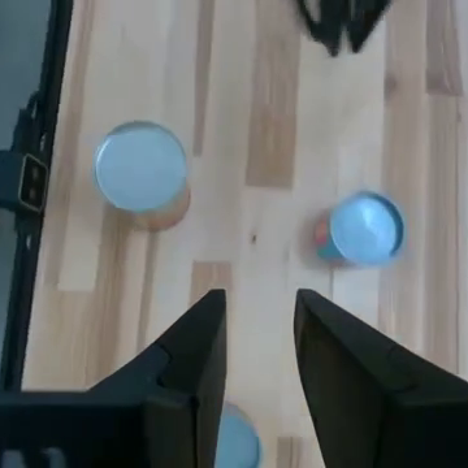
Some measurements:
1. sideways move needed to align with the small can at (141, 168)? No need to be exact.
left by 3 inches
